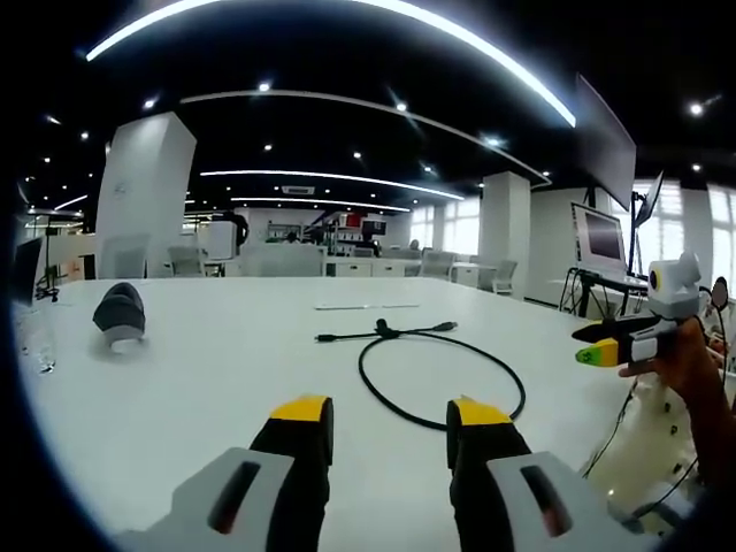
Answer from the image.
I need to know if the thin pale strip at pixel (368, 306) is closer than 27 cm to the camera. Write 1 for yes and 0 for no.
0
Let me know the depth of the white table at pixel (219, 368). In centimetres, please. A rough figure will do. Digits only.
25
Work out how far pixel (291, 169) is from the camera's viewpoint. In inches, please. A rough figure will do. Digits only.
180
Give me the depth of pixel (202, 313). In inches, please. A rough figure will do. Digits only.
18
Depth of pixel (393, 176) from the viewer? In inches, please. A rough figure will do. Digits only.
208
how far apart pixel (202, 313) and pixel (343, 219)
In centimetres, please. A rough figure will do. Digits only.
525
